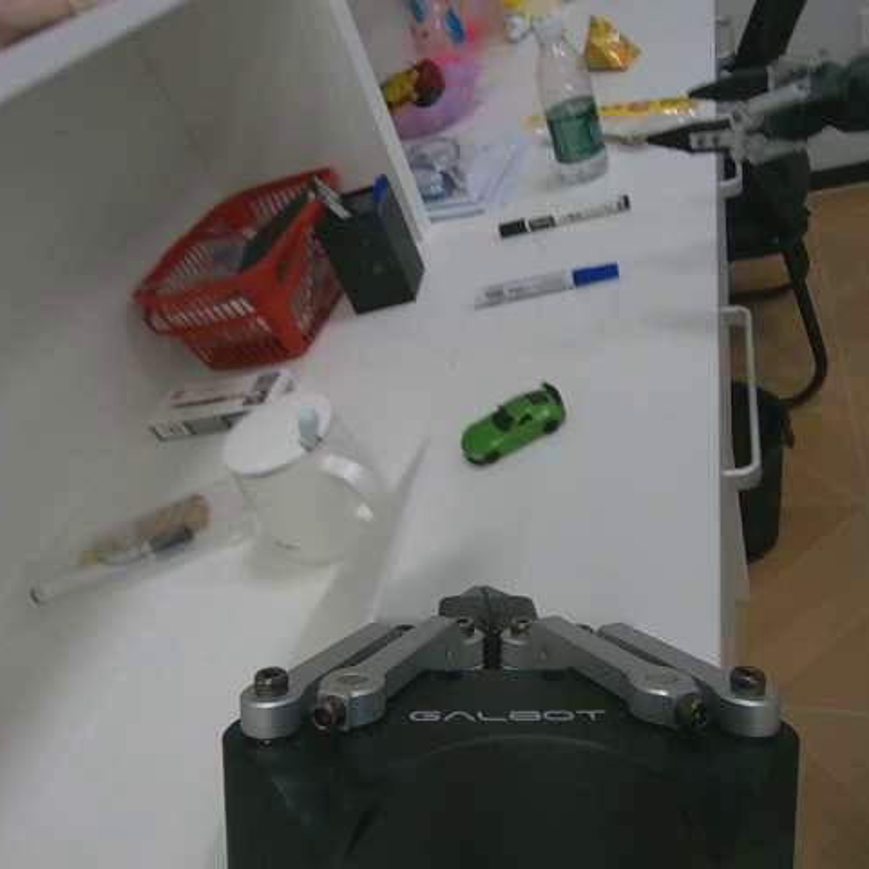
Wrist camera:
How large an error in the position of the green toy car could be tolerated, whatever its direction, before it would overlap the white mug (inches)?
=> approx. 3 inches
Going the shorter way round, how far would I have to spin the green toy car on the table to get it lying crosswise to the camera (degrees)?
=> approx. 16 deg
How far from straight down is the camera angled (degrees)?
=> approx. 53 deg
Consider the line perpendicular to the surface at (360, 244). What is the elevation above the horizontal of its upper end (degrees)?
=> approx. 0 deg
